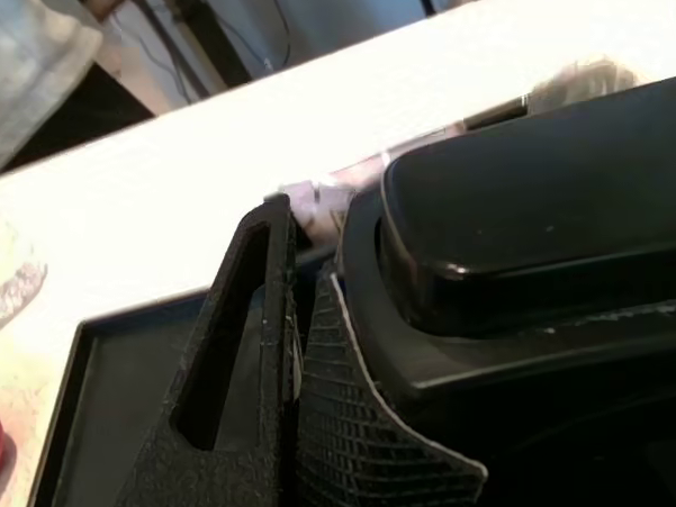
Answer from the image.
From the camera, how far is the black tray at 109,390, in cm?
43.4
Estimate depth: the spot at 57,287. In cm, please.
53.0
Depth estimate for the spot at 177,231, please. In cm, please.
51.2
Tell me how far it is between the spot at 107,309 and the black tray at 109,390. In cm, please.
7.4
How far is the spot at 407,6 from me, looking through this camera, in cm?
178.2
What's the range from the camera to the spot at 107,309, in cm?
48.9
